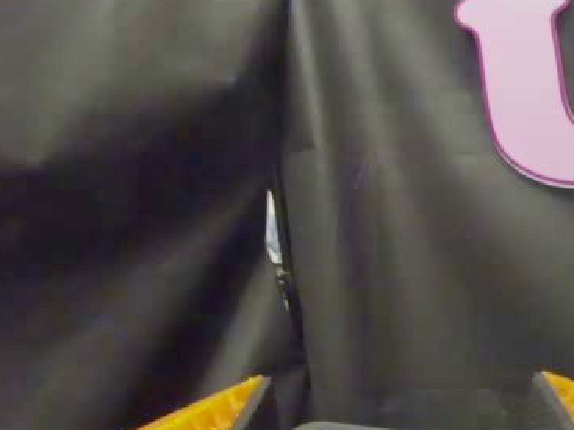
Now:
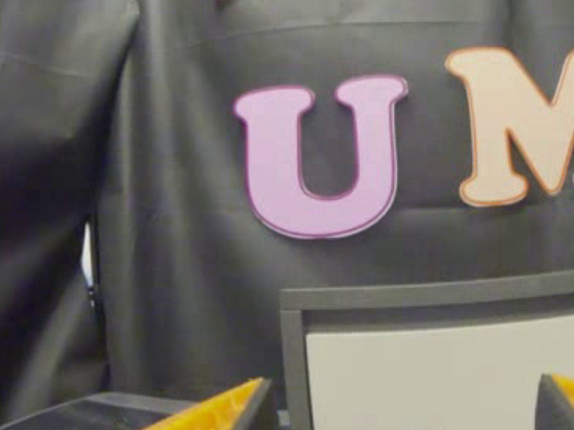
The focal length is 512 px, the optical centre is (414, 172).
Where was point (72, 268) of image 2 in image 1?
[255, 256]
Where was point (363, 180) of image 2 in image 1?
out of view
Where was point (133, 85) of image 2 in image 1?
[308, 3]
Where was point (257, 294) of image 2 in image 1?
[513, 270]
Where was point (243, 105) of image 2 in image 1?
[467, 10]
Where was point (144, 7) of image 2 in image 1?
out of view
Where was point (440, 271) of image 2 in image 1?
out of view
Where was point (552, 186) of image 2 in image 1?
out of view
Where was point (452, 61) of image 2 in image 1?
out of view
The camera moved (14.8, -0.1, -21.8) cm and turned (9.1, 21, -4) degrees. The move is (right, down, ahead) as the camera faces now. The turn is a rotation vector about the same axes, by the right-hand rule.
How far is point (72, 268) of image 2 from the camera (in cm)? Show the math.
Match in image 1: (255, 256)
Lens distortion: too large to triangulate
Depth ≈ 73.5 cm
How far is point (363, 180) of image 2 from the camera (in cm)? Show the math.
Match in image 1: out of view, so can't triangulate
Depth ≈ 80.0 cm
